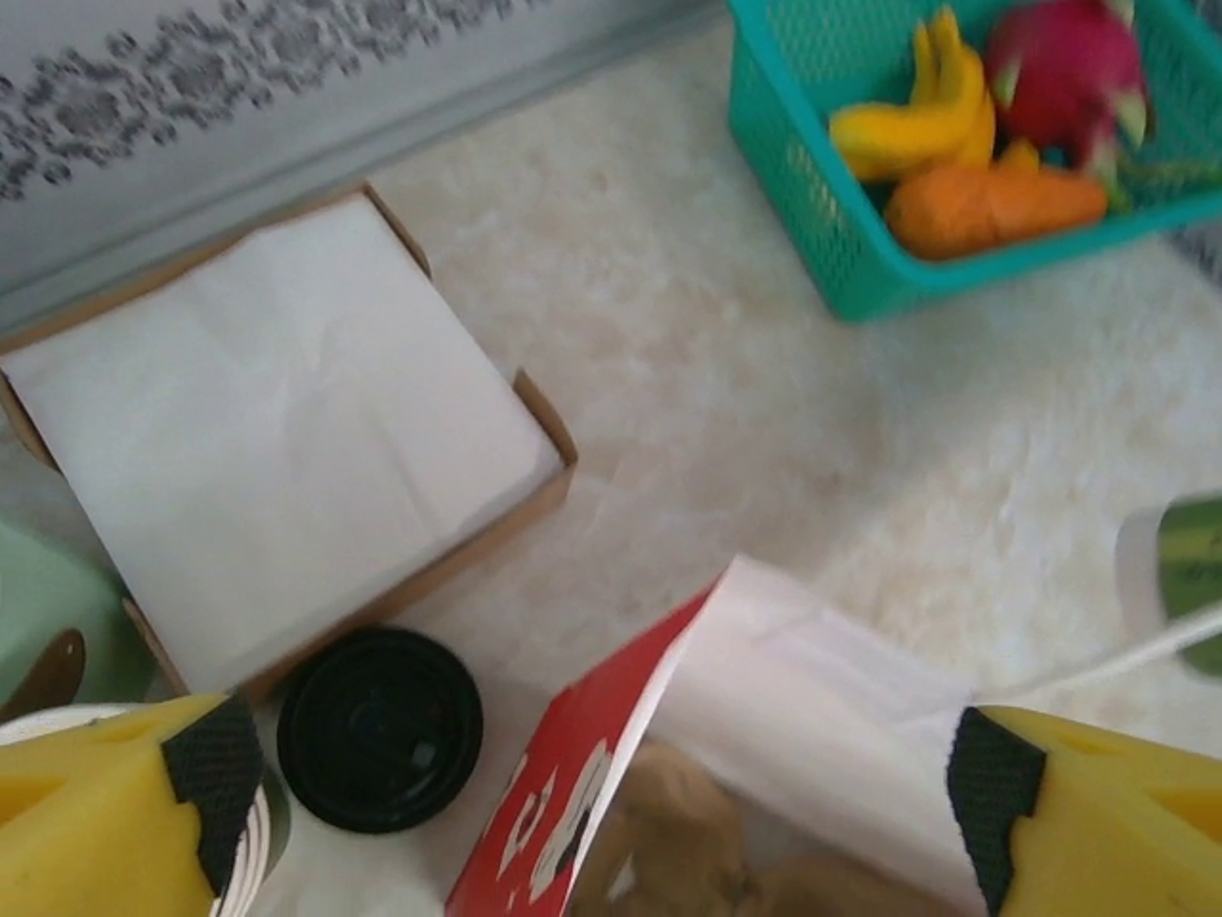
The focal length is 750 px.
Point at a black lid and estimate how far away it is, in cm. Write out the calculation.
Position in the image: (379, 734)
Edges: (279, 730), (482, 730)
Size in pixels = 482 − 279 = 203 px
Physical size ≈ 8.9 cm
Distance = focal length × physical size ÷ size in pixels = 750 × 8.9 ÷ 203 = 32.9 cm
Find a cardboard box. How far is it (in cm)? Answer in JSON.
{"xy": [554, 491], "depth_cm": 39.6}
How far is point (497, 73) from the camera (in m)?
0.552
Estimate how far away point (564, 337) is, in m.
0.472
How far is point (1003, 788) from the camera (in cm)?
8.4
